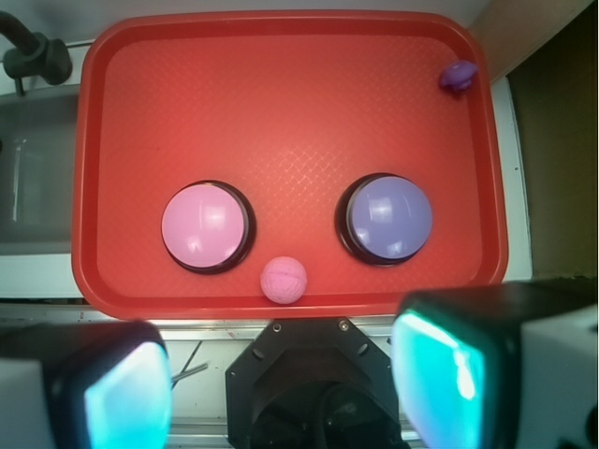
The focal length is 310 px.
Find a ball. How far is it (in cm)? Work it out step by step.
Position in the image: (284, 280)
Opposite edges: (283, 256), (283, 303)
Apparent span = 303 - 256 = 47 px
Actual span ≈ 3.9 cm
Distance = focal length · actual span / apparent span = 310 · 3.9 / 47 = 25.7 cm
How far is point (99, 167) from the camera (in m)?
0.29
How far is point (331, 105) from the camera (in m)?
0.30
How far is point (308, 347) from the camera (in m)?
0.27
